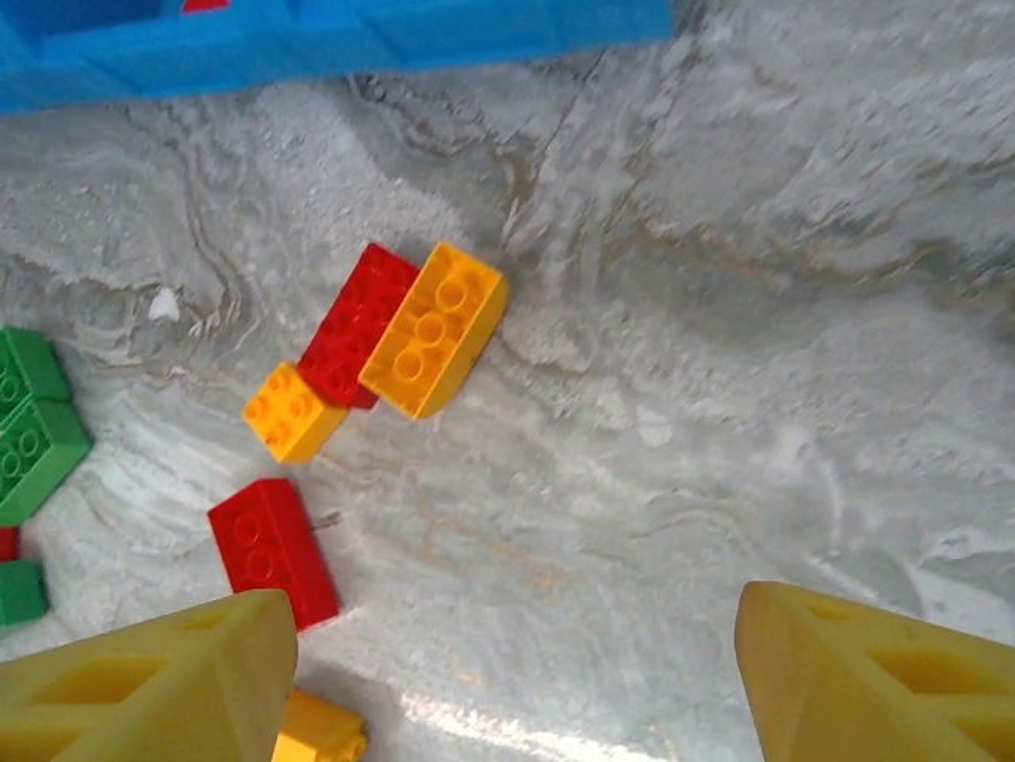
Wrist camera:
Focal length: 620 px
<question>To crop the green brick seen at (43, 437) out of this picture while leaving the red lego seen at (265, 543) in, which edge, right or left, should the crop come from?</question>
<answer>Left.</answer>
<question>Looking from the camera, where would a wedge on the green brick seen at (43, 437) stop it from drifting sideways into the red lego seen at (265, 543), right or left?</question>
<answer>Right.</answer>
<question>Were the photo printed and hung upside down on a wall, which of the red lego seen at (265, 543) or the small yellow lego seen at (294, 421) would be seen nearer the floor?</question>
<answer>The small yellow lego.</answer>
